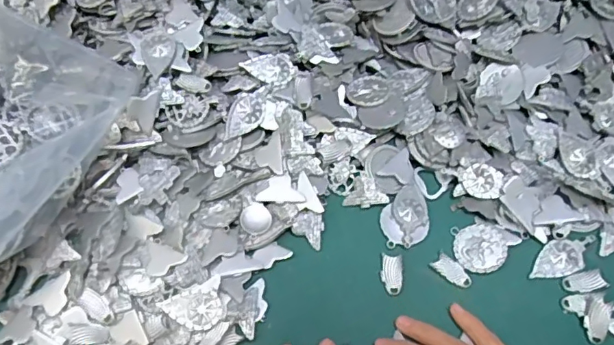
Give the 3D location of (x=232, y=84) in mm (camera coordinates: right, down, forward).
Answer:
(-60, -72, 425)

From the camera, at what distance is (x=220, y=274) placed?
37.6cm

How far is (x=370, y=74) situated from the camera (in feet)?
1.541

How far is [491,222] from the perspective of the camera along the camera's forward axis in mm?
399

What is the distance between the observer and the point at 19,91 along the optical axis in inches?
14.62

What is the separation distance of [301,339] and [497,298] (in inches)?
5.63

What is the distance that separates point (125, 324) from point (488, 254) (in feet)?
0.867

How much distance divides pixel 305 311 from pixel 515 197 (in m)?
0.180

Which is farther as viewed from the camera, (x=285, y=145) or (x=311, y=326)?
(x=285, y=145)

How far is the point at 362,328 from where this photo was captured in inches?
14.29

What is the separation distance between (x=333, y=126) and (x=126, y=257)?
18.3 centimetres

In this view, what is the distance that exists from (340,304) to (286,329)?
0.138 ft

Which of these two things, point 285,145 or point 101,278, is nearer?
point 101,278

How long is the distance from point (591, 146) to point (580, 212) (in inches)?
2.19

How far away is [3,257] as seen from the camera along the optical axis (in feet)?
1.161

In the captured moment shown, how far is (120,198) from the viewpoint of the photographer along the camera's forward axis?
387mm

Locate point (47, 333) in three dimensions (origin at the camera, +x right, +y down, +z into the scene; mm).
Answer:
(-176, 109, 354)

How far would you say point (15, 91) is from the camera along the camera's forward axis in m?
0.370

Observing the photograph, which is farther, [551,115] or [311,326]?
[551,115]

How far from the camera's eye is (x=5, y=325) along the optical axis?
0.363m

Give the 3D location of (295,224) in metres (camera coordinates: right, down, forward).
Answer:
(-0.009, 0.039, 0.396)
